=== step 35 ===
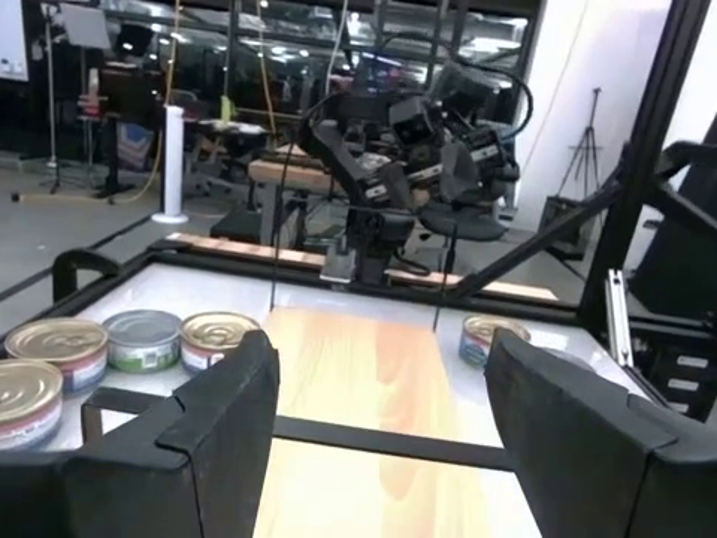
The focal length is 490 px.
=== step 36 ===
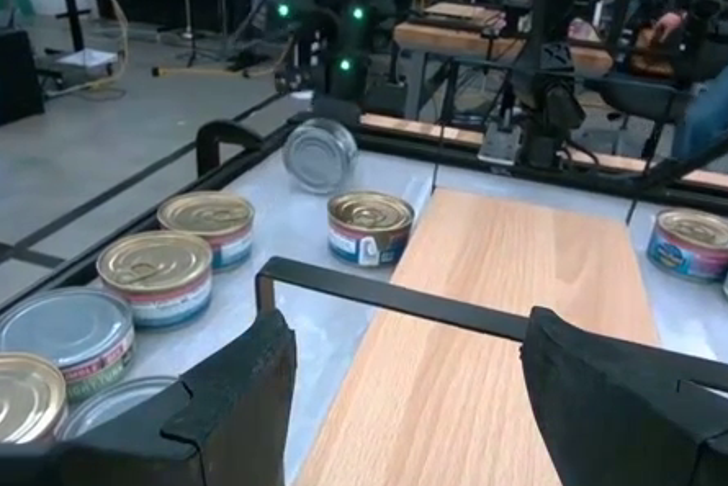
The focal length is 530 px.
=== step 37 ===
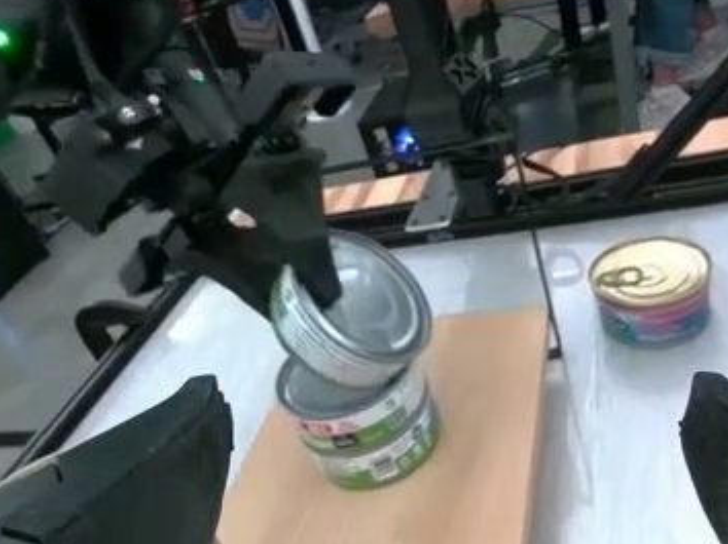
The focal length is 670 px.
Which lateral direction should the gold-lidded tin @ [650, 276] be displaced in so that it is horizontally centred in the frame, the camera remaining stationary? left
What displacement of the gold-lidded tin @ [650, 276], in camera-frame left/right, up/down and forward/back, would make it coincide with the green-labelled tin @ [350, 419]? 9 in to the left / 3 in down / 5 in back
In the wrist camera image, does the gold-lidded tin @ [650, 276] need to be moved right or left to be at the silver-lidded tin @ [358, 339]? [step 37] left
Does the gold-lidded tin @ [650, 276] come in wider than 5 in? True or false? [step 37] false
